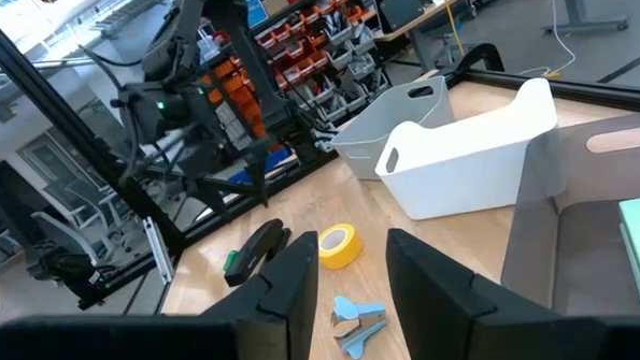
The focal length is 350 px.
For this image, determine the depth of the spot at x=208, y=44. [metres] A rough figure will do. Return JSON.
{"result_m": 2.60}
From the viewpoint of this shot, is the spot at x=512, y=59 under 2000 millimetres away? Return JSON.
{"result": false}
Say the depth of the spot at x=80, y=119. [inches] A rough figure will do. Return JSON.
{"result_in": 26}
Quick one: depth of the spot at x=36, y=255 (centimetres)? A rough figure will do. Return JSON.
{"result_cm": 73}
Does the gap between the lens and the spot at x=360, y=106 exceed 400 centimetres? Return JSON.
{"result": false}
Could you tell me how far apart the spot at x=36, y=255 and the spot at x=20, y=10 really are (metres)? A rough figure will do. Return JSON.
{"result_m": 4.41}
